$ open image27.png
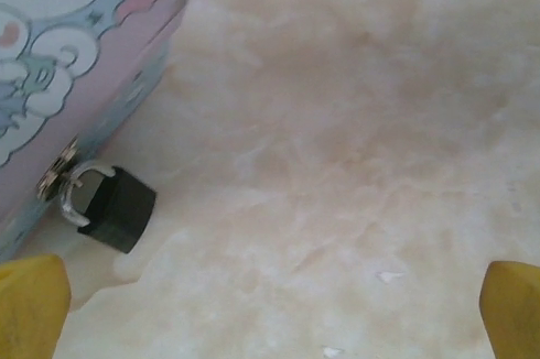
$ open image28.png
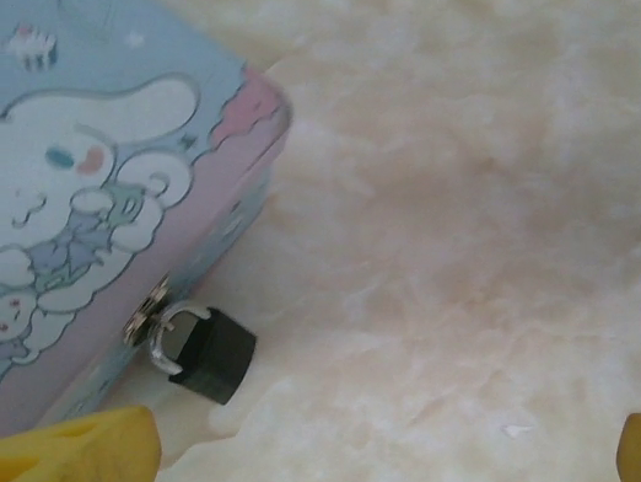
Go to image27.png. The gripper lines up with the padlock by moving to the left.
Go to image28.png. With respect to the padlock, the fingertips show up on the right side of the frame.
